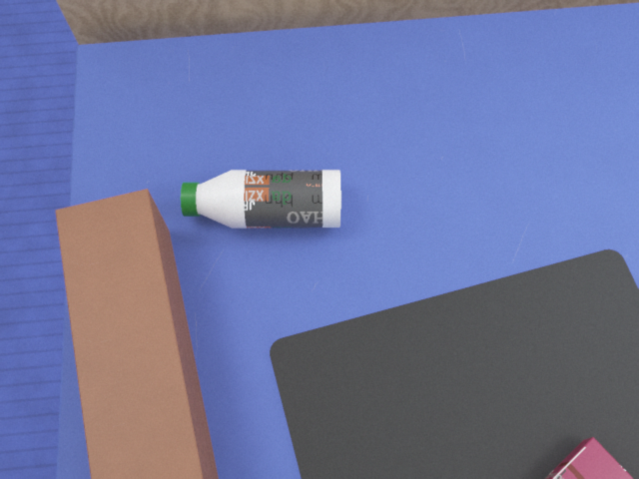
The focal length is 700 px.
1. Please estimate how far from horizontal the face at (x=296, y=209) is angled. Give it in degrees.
46
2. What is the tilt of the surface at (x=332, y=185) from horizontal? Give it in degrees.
3
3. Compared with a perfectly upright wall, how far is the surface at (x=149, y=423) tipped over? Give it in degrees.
90
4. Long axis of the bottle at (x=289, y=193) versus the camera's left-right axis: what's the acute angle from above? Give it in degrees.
0
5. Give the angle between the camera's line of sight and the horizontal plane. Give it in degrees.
68
